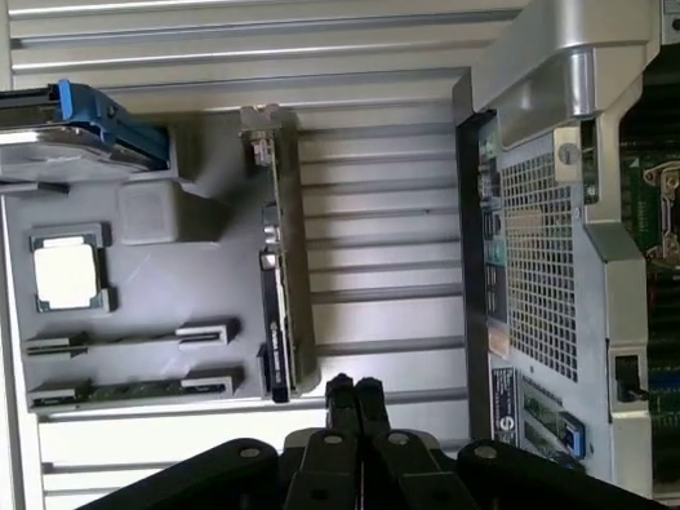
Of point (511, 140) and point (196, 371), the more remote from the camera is point (196, 371).
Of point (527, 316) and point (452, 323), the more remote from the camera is point (452, 323).
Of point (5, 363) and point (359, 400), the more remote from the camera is point (5, 363).
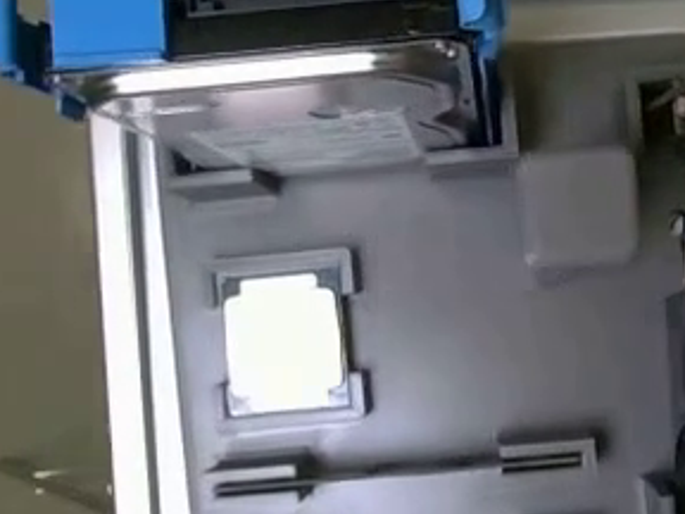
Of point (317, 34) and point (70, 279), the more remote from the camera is point (70, 279).
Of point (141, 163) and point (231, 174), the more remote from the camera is point (141, 163).
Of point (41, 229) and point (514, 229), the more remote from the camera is point (41, 229).
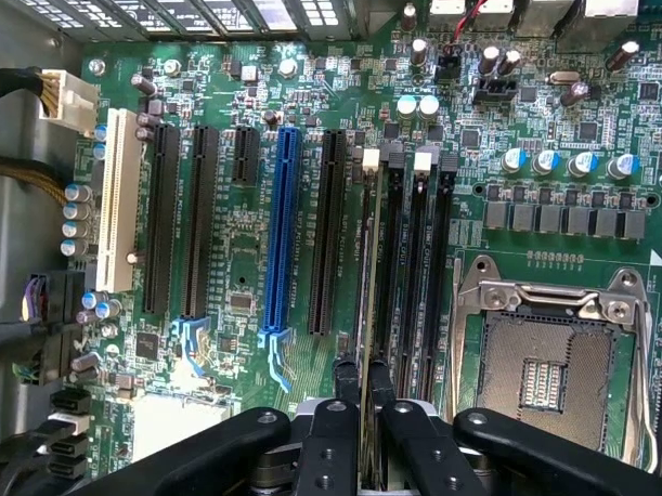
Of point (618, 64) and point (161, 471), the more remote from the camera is point (618, 64).
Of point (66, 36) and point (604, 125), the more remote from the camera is point (66, 36).
